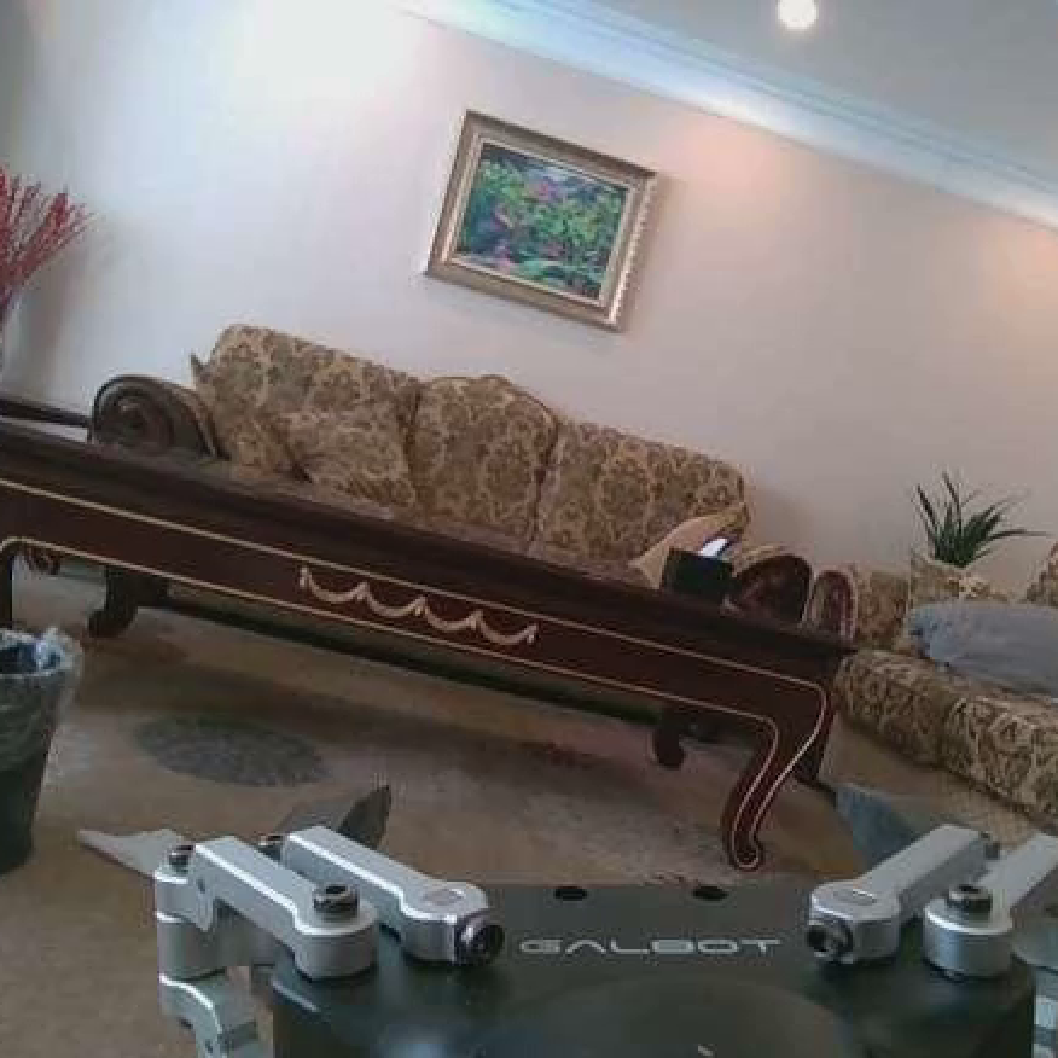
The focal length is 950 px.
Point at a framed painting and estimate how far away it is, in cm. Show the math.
Position in the image: (542, 223)
Endpoints: (448, 192), (638, 248)
Apparent size = √((638 - 448)² + (248 - 192)²) = 198 px
Real size ≈ 77.4 cm
Distance from the camera = focal length · real size / apparent size = 950 · 77.4 / 198 = 371.4 cm
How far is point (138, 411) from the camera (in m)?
2.77
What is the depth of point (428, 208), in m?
3.68
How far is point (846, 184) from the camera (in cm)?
386.0
